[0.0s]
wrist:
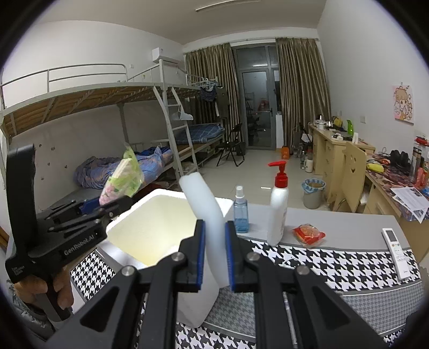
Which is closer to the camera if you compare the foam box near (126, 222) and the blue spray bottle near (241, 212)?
foam box
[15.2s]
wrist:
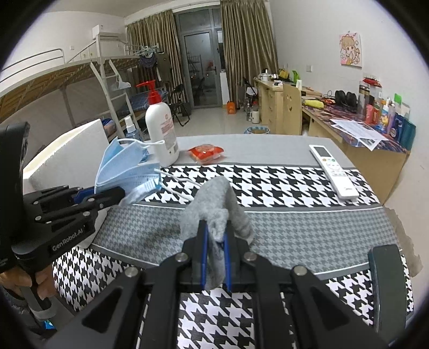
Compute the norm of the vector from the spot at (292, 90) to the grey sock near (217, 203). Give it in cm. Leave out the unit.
99.7
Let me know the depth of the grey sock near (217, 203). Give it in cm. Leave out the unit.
12.9
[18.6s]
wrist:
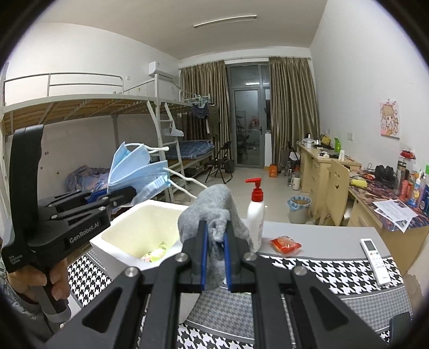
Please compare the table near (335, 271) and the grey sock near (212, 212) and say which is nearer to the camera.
grey sock
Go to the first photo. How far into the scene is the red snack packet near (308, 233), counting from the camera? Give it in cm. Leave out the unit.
33.0
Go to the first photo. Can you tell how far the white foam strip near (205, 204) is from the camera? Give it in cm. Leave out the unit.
12.9
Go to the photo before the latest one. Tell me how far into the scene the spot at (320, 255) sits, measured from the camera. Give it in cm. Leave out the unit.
16.4
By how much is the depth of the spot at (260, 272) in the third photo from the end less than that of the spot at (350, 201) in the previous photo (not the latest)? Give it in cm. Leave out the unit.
15.8
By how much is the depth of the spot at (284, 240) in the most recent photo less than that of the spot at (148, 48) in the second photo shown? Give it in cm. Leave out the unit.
165.2
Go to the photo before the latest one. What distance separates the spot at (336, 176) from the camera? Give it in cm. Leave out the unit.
25.0
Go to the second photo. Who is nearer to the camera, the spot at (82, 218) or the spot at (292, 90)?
spot at (82, 218)
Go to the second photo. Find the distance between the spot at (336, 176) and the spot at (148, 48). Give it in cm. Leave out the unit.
331.7
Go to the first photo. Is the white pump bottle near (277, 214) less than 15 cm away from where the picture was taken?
Nope.
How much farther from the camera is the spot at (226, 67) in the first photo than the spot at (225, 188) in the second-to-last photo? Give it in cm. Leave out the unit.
287.0
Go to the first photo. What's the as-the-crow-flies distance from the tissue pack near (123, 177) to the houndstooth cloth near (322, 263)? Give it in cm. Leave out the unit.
39.5
